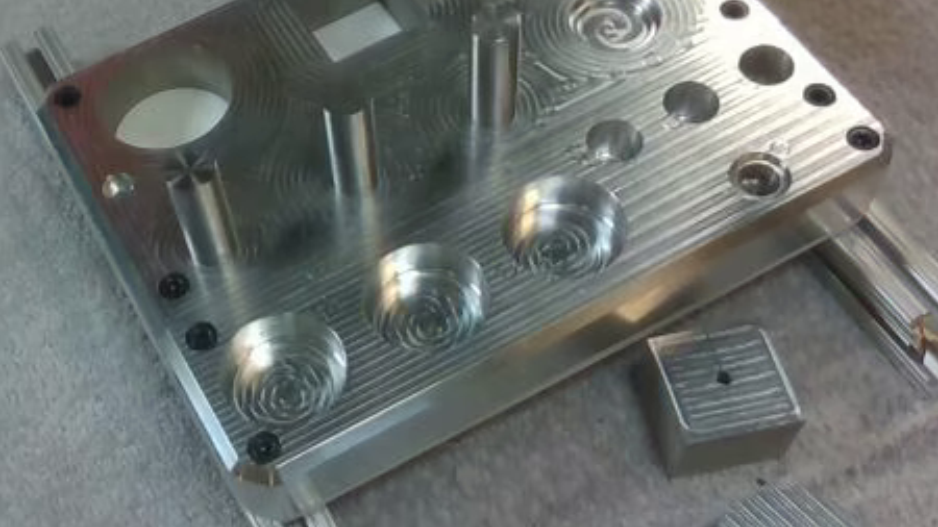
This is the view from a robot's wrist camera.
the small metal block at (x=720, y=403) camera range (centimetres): 41
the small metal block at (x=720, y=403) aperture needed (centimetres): 5
